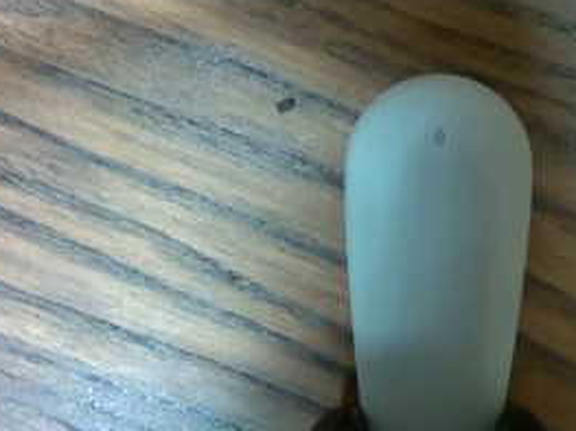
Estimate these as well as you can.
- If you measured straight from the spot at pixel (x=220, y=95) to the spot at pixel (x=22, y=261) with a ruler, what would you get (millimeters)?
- 35 mm
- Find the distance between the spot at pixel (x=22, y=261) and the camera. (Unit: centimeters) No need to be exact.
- 10 cm
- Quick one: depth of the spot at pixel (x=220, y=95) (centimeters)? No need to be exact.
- 9 cm
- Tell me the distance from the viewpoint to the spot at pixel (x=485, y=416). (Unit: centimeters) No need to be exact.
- 9 cm
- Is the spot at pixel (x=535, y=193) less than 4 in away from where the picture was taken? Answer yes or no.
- yes
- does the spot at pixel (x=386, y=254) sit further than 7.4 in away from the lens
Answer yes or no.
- no
